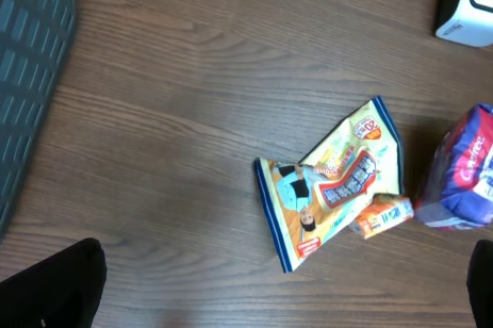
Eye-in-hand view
**What lateral offset do the fingertips have to make up to be aligned with the red-and-purple pack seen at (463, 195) (cm)?**
19.2 cm right

**What's the forward offset of the yellow packet seen at (316, 191) from the fingertips along the tool axis (cm)?**
27.8 cm

**lateral offset of the yellow packet seen at (316, 191) from the gripper fingers (cm)?**
4.2 cm right

